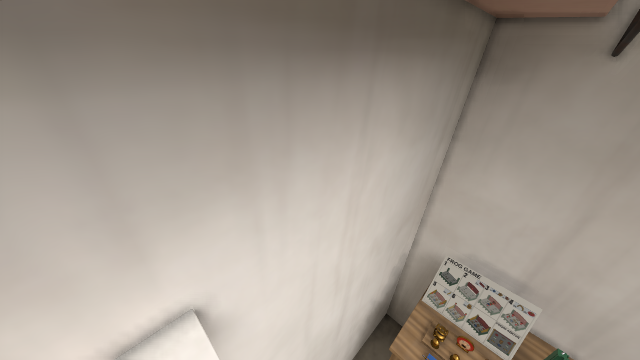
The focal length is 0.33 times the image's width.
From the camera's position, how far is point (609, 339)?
3.249 ft

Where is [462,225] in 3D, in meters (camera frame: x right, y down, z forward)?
(0.790, 0.252, 1.269)

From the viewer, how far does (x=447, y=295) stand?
1245mm

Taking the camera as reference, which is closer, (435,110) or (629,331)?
(435,110)

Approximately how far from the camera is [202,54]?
0.240 m

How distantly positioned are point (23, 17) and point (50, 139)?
0.086 m

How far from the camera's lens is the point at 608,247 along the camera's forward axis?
35.37 inches

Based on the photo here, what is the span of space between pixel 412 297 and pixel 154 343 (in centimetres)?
178.7

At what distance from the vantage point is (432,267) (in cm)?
149.8

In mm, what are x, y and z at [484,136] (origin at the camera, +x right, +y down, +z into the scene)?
(762, -202, 1061)

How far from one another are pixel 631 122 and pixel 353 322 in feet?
4.484

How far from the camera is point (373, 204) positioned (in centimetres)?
75.5

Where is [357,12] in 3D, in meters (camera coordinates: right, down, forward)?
(0.061, -0.271, 0.371)

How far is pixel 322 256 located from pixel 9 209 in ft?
1.814

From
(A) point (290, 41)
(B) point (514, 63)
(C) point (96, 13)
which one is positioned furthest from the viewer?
(B) point (514, 63)

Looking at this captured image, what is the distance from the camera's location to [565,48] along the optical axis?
2.649 feet

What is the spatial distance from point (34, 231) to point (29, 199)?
0.104 feet

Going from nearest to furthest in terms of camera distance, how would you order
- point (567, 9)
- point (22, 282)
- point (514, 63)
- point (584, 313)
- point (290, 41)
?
point (22, 282)
point (290, 41)
point (567, 9)
point (514, 63)
point (584, 313)

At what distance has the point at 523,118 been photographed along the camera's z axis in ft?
3.103

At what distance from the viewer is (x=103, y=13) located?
0.593ft

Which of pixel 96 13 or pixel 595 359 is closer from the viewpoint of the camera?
pixel 96 13

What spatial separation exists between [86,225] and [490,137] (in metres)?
1.323
